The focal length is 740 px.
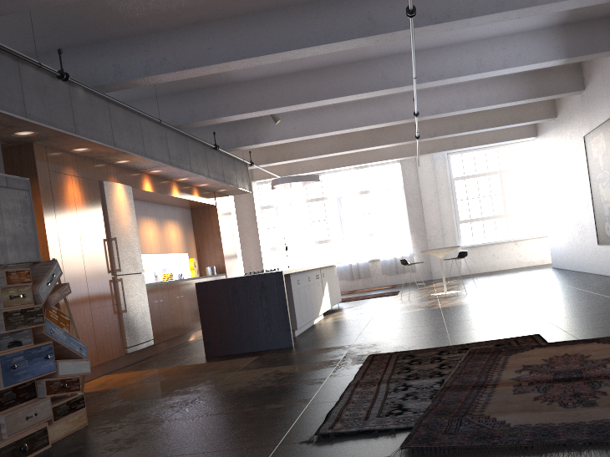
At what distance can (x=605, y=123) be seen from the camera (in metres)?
12.6

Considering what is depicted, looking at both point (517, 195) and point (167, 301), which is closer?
point (167, 301)

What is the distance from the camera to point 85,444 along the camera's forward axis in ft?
16.3

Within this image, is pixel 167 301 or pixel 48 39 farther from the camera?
pixel 167 301

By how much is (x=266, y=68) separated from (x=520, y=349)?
6518 millimetres

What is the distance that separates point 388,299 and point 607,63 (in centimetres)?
646

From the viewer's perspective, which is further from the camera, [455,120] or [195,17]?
[455,120]

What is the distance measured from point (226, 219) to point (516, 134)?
27.8 feet

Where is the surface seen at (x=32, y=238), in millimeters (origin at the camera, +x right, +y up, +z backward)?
(-2496, -96, -6844)

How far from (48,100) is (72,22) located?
120 centimetres

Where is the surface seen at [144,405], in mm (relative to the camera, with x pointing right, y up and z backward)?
(-1365, -1505, -6239)

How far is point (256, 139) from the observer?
1470cm

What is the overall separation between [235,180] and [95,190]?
5536 millimetres

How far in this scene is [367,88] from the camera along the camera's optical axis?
11.5m

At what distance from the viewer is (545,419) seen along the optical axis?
3729 millimetres

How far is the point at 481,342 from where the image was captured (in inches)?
279

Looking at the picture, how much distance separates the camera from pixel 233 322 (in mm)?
9311

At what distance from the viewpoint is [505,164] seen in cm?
2247

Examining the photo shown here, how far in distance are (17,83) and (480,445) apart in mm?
5559

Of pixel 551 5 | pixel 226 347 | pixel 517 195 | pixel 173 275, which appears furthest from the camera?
pixel 517 195

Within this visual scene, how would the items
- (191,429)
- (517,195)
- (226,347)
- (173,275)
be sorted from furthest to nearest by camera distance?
(517,195) → (173,275) → (226,347) → (191,429)

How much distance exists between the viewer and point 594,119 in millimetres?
13287

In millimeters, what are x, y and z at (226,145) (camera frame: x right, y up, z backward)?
(-1542, 1624, -14792)
